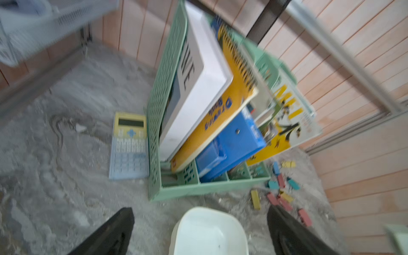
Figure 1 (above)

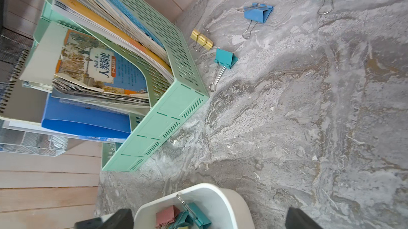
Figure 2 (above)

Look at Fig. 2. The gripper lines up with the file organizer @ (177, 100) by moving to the left.
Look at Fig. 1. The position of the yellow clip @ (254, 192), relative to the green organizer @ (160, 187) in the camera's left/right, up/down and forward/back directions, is 248 millimetres to the right, 94 millimetres down and 209 millimetres forward.
